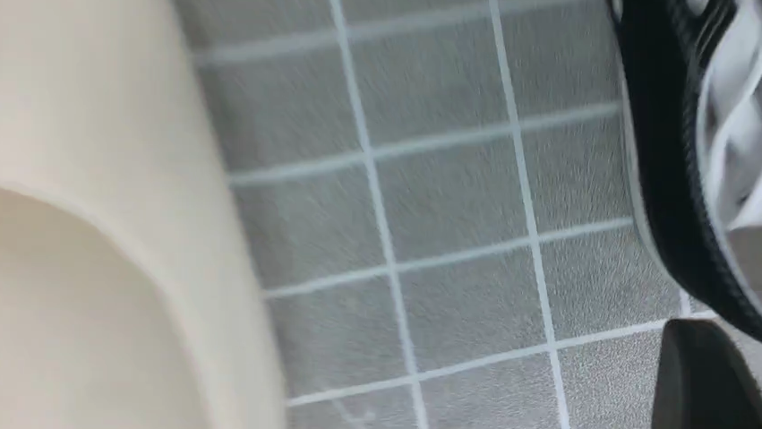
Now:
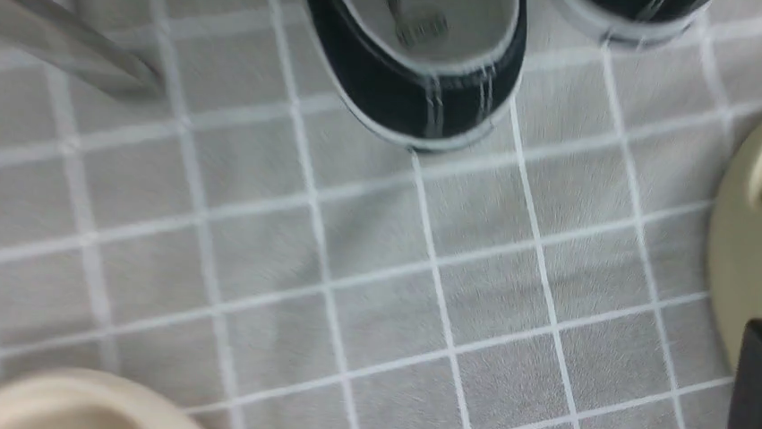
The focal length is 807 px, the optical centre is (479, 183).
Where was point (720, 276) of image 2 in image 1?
out of view
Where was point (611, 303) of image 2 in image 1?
out of view
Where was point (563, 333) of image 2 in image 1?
out of view
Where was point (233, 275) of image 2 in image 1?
out of view
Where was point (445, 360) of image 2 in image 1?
out of view
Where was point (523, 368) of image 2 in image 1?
out of view
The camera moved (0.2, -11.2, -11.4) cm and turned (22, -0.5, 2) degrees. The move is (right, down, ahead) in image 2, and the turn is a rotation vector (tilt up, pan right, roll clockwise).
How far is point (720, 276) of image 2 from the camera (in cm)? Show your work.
Match in image 1: out of view, so can't triangulate
Depth by eye ≈ 38.3 cm
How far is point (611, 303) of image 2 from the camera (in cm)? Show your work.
Match in image 1: out of view, so can't triangulate
Depth by eye ≈ 39.5 cm
